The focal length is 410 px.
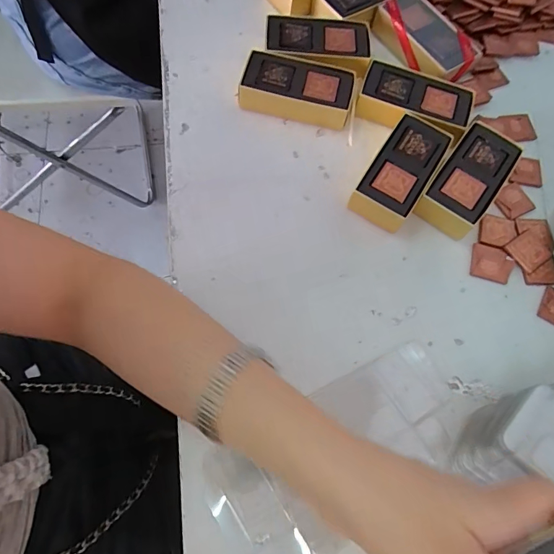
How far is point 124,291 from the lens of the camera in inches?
10.61

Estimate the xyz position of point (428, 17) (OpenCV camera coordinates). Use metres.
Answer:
(0.167, -0.288, 0.444)

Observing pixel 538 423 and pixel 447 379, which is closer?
pixel 538 423

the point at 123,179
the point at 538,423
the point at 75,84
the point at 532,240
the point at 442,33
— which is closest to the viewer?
the point at 538,423

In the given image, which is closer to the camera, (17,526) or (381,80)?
(17,526)

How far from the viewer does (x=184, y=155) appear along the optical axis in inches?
16.06

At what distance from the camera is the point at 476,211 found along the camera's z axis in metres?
0.372

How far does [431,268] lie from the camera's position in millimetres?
381

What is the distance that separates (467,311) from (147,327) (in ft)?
0.909

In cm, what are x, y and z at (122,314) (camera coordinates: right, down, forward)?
(-10.0, 2.4, 26.4)

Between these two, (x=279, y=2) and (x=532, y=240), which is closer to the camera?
(x=532, y=240)

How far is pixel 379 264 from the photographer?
14.91 inches

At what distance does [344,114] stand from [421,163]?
9.1cm

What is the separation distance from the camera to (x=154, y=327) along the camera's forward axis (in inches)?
10.43

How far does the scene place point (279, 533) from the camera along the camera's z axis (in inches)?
11.76

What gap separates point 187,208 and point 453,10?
0.403 metres

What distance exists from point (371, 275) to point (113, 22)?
2.218 ft

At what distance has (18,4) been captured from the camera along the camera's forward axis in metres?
0.645

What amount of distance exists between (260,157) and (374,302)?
18.5cm

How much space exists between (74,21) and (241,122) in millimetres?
546

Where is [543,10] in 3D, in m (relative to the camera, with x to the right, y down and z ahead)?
(0.323, -0.323, 0.487)

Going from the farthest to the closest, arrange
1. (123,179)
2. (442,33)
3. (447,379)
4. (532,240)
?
(123,179) → (442,33) → (532,240) → (447,379)

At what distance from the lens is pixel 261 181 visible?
403mm
